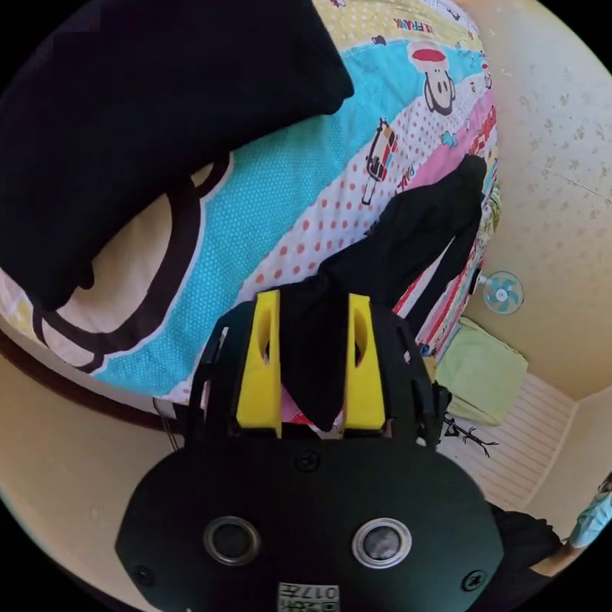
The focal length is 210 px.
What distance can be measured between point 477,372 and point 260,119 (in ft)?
9.133

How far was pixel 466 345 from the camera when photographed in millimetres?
1977

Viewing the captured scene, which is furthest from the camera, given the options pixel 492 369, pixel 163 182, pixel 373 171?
pixel 492 369

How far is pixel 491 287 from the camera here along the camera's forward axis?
4.373 feet

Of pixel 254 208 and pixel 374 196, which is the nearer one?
pixel 254 208

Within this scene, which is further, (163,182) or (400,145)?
(400,145)

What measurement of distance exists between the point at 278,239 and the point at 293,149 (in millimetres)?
86

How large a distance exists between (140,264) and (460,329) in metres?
2.772

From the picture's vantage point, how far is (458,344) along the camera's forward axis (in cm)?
202.6

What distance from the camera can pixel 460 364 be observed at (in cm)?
195.7

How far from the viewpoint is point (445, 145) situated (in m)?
0.333

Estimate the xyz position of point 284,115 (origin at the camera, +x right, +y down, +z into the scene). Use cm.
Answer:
(-1.8, -13.3, 10.9)

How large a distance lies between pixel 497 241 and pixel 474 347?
1298 mm

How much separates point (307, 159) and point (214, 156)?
3.82 inches

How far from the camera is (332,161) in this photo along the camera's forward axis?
0.190 m

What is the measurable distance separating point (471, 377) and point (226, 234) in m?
2.733

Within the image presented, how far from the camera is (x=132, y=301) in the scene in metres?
0.126

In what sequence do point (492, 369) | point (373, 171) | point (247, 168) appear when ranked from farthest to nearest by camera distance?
1. point (492, 369)
2. point (373, 171)
3. point (247, 168)

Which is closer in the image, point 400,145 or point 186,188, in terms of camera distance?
point 186,188

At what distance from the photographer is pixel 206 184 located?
128 mm

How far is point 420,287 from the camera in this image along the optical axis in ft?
1.682

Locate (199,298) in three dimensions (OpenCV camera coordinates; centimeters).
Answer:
(-8.8, -0.5, 16.2)

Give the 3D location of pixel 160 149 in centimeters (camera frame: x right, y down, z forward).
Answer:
(-8.0, -8.2, 7.6)
